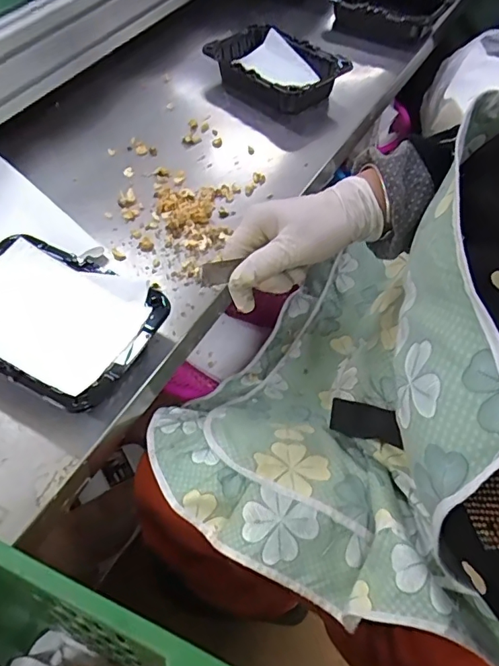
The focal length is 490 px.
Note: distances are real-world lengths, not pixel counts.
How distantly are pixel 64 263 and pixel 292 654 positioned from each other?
680 millimetres

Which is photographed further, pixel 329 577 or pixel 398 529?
pixel 329 577

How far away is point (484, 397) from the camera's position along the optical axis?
0.22 m

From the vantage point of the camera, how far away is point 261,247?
1.265ft

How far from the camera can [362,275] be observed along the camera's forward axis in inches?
25.40

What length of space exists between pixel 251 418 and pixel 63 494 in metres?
0.20

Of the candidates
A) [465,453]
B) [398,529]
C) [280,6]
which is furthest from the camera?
[280,6]

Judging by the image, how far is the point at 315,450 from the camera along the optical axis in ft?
1.47

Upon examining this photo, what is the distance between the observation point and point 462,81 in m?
0.91

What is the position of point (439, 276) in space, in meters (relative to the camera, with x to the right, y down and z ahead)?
(0.104, -0.031, 0.269)

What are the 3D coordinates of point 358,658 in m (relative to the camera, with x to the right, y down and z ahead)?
(0.089, 0.268, 0.404)

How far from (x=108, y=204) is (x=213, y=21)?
501 mm

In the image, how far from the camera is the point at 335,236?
39.1 centimetres

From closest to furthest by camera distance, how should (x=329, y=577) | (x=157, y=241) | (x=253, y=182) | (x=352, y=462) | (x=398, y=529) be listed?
(x=398, y=529) → (x=329, y=577) → (x=352, y=462) → (x=157, y=241) → (x=253, y=182)

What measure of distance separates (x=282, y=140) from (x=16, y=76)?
0.33 meters

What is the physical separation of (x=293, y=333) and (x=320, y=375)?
7.6 cm

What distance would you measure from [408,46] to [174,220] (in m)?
0.53

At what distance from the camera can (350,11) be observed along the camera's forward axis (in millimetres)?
800

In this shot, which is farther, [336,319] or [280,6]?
[280,6]

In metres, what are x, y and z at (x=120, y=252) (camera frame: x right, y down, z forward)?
(-0.135, -0.084, 0.514)

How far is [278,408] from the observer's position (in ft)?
1.82

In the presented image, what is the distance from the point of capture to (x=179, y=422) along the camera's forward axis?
457 millimetres

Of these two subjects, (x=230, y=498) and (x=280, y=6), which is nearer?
(x=230, y=498)
